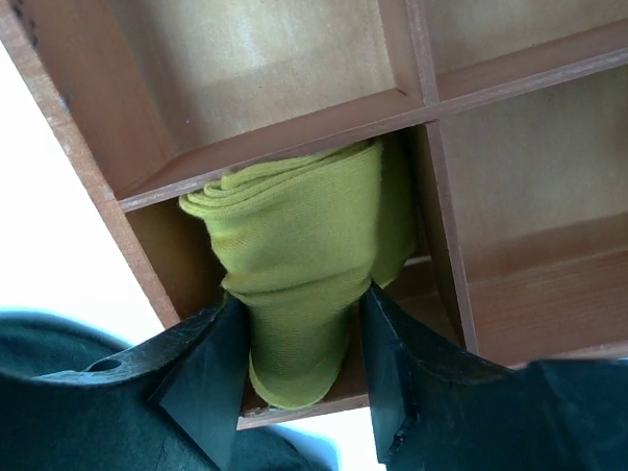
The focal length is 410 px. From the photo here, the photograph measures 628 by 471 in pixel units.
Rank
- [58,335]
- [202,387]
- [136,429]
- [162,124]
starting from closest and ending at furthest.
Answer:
[136,429] → [202,387] → [162,124] → [58,335]

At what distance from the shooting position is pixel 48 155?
0.495 feet

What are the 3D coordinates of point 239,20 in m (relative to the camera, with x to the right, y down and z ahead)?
(-0.023, -0.066, 0.125)

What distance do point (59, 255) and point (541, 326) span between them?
7.35 inches

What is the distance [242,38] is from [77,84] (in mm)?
52

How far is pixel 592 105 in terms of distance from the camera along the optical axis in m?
0.13

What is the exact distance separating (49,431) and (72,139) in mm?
68

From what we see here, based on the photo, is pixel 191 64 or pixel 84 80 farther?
pixel 191 64

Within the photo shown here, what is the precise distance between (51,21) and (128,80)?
0.03 m

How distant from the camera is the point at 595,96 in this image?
5.13 inches

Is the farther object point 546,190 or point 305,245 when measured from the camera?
point 546,190

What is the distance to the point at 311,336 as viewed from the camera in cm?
12.2

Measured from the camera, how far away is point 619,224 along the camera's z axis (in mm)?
151

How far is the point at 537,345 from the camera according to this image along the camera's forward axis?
0.13 m

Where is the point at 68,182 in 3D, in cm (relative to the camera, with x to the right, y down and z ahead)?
(-9.3, -2.0, 15.5)

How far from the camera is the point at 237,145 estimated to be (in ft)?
0.41

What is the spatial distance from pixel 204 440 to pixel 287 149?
0.229ft

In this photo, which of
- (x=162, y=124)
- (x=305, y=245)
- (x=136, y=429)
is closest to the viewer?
(x=136, y=429)

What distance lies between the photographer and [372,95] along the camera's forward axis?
0.13m

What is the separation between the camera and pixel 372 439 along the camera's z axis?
21.1cm

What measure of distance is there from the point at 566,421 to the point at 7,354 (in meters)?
0.22

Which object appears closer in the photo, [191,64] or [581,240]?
[191,64]

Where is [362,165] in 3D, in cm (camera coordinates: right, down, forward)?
(1.3, -1.8, 10.6)
